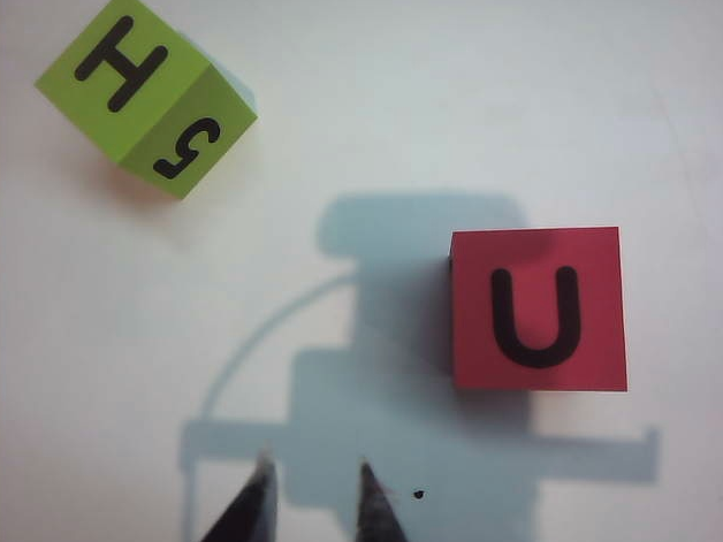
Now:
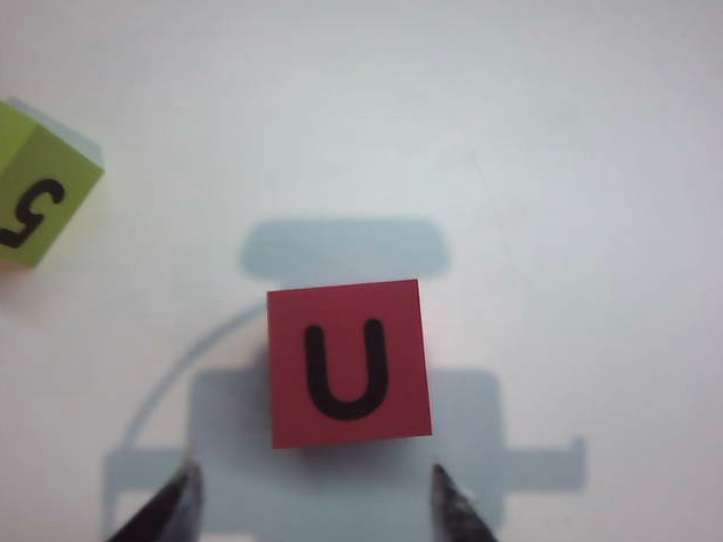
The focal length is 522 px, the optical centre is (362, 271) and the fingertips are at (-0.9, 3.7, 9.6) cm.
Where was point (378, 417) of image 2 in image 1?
[569, 367]
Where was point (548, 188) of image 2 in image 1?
out of view
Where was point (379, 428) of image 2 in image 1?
[569, 379]
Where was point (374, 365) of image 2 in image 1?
[565, 314]
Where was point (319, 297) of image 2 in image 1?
[509, 240]
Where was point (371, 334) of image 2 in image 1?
[563, 282]
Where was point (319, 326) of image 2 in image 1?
[507, 270]
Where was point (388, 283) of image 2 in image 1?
[585, 230]
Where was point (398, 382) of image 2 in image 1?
[592, 333]
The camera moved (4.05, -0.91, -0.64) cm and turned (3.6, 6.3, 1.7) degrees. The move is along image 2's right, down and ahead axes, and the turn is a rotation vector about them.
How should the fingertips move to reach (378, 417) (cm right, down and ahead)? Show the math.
Same point in image 1: (569, 367)
Lens distortion: small
Corrected for the turn = (569, 367) rotated by (-3.6, -6.3, -1.7) degrees = (510, 392)
Shift in x = 510 - 378 = 132 px
Pixels from centre = 510 - 362 = 148 px
Depth = (focal length * move right - pixels from centre * move ahead) / shift = (522 * 4.05 - 148 * (-0.64)) / 132 = (2114.1 - (-94.72)) / 132 = 2208.82 / 132 = 16.7 cm
Right of the camera = (x - centre x) * depth / focal length = (378 - 362) * 16.7 / 522 = 0.5 cm
Down from the camera = (y - centre y) * depth / focal length = (417 - 271) * 16.7 / 522 = 4.7 cm
From the fingertips = (right, down, depth) - fingertips = (0.5, 4.7, 16.7) - (-0.9, 3.7, 9.6) = (1.4, 1.0, 7.1) cm
Is that point where the fingertips would close? no
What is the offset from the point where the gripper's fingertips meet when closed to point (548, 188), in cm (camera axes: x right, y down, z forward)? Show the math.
Same point in image 1: out of view, so can't triangulate
Depth by eye: about 23.4 cm
Right of the camera = (x - centre x) * depth / focal length = (548 - 362) * 23.4 / 522 = 8.3 cm
Down from the camera = (y - centre y) * depth / focal length = (188 - 271) * 23.4 / 522 = -3.7 cm
From the fingertips = (right, down, depth) - fingertips = (8.3, -3.7, 23.4) - (-0.9, 3.7, 9.6) = (9.2, -7.4, 13.8) cm
Is that point where the fingertips would close? no
